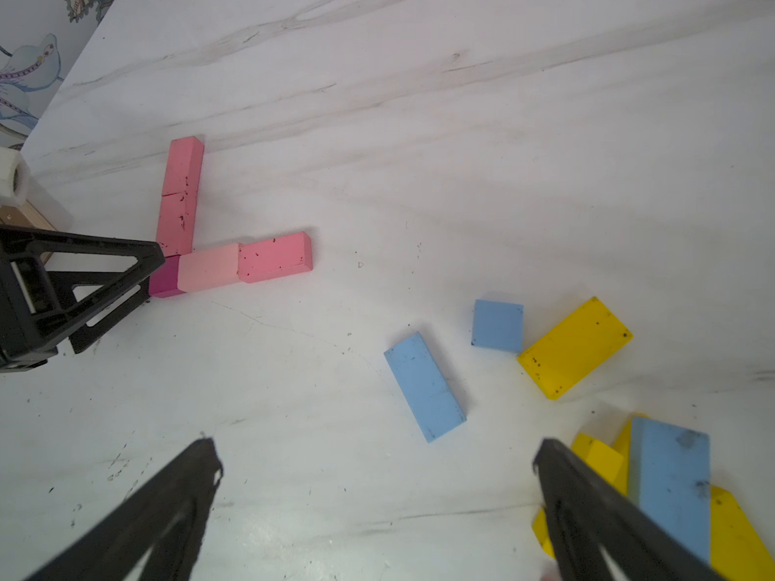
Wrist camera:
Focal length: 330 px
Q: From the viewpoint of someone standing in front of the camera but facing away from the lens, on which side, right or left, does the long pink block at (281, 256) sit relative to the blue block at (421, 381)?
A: Left.
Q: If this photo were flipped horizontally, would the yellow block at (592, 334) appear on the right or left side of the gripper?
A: Left.
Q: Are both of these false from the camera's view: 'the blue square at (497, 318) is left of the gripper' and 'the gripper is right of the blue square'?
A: Yes.
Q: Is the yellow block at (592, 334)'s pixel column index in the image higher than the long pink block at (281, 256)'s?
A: Yes.
